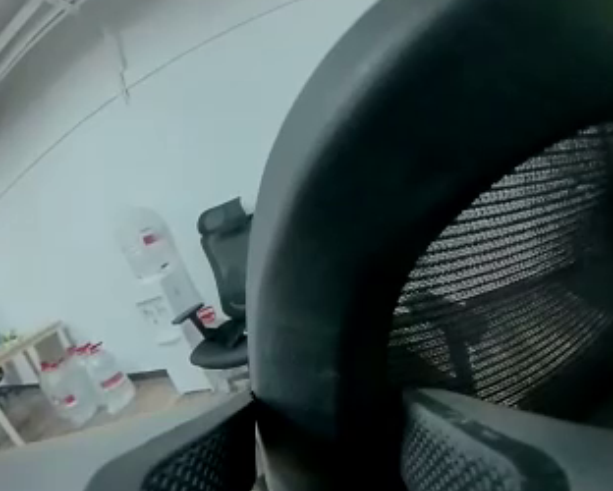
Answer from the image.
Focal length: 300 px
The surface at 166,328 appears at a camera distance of 204.2 cm.
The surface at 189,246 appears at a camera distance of 220.0 cm.
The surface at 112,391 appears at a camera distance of 226.3 cm.
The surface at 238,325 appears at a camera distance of 185.5 cm.
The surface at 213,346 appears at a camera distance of 169.1 cm.
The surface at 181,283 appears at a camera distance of 219.3 cm.
